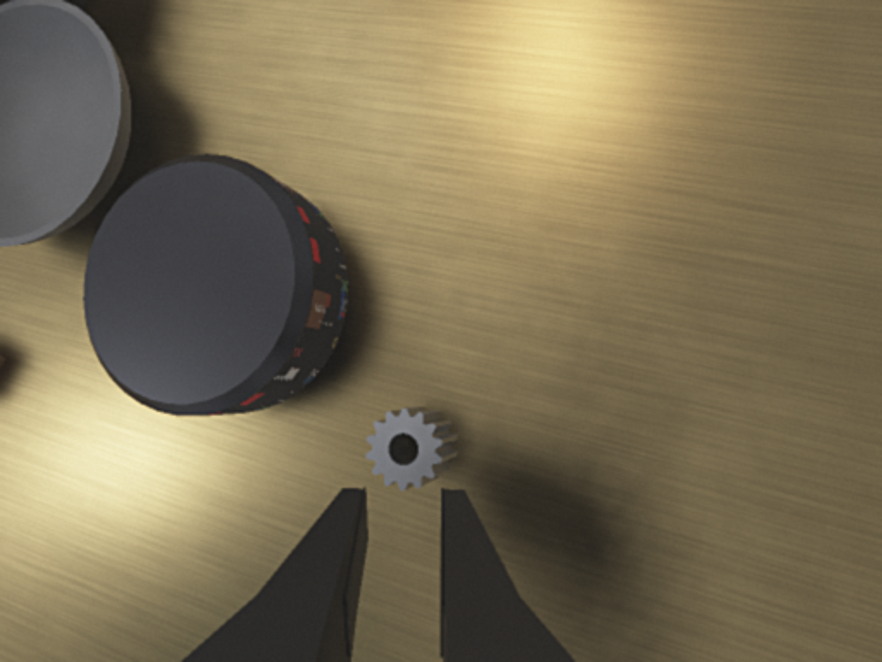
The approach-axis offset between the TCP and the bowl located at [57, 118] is 15.0 cm.
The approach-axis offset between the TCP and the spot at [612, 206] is 8.1 cm.
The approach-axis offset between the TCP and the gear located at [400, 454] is 4.9 cm.
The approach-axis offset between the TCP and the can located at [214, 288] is 6.4 cm.
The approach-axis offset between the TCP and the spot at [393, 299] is 8.4 cm.
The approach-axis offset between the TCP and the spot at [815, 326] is 4.9 cm.
